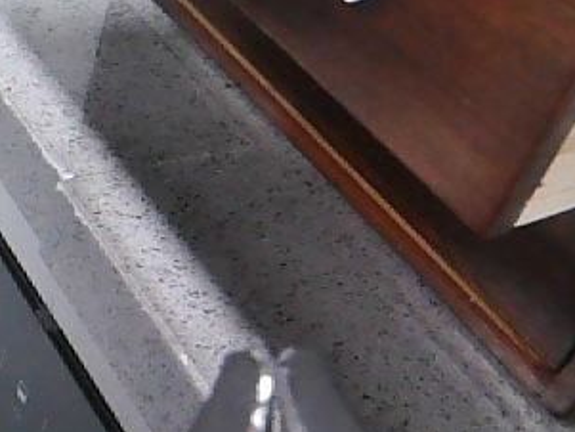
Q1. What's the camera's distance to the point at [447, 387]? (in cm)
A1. 34.7 cm.

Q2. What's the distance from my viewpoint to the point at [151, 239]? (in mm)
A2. 356 mm.

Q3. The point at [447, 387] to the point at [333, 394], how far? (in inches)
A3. 10.1 in.

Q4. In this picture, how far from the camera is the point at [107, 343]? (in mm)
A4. 347 mm.

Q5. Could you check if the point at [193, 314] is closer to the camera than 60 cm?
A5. Yep.

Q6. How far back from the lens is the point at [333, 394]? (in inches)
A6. 3.9 in.

